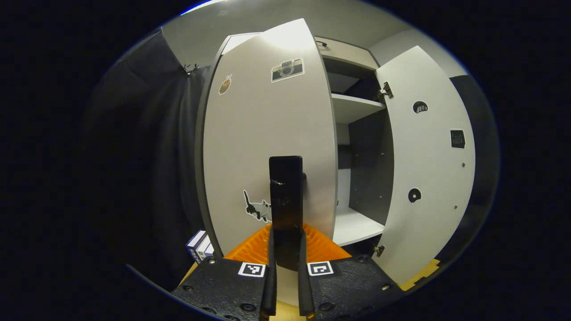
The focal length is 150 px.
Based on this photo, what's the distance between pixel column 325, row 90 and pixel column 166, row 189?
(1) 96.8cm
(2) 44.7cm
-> (2)
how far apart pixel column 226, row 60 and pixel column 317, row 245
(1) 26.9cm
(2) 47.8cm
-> (1)
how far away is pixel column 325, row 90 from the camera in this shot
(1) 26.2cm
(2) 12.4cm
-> (2)
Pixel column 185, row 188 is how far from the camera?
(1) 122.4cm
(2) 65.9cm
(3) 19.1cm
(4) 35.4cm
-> (4)
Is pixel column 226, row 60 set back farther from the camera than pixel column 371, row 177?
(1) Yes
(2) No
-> (2)
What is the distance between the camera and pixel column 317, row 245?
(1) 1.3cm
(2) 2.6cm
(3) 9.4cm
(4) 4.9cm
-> (3)
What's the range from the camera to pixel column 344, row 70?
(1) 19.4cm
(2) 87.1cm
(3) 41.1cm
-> (1)
